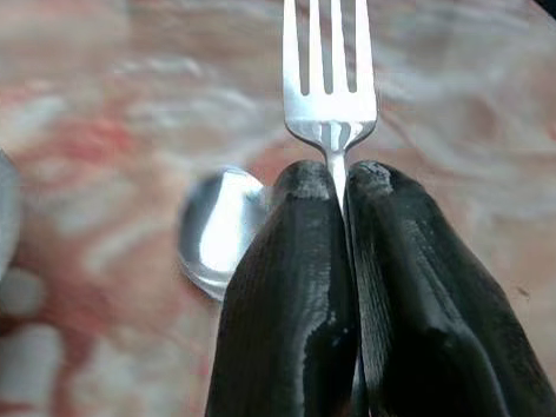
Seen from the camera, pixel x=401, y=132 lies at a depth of 11 inches.
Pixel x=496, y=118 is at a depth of 12 inches.
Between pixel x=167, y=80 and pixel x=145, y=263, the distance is 6 inches.
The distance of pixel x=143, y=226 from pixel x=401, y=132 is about 6 inches.
